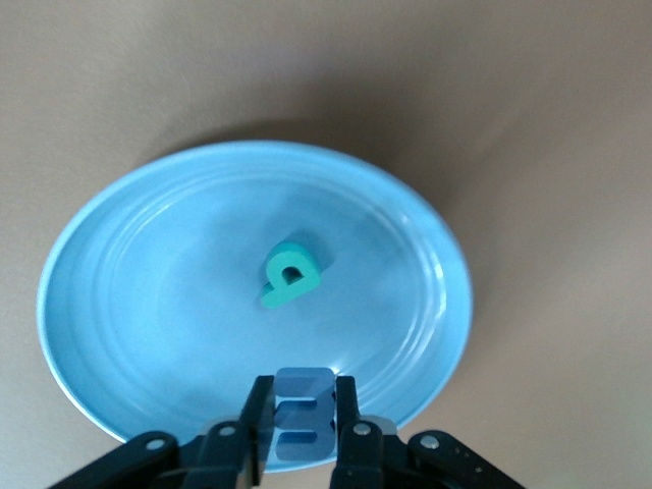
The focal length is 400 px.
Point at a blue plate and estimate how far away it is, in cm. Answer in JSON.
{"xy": [123, 306], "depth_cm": 18.6}
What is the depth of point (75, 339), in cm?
18.2
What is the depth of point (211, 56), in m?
0.148
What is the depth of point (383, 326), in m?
0.210
